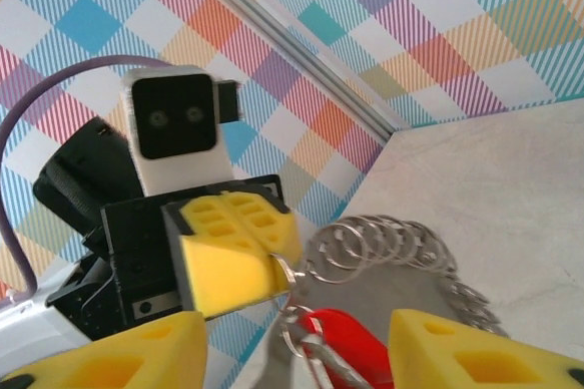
What's the distance from the claw tips to the red key @ (350, 346)?
59 mm.
